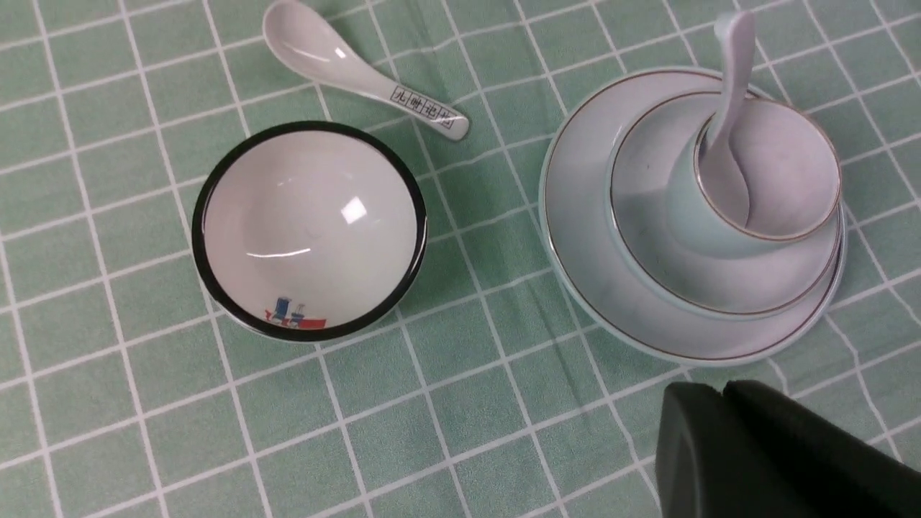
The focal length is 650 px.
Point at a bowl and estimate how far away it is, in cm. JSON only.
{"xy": [311, 221], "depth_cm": 35.2}
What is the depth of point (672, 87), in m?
0.40
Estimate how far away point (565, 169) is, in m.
0.39
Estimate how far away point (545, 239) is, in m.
0.37
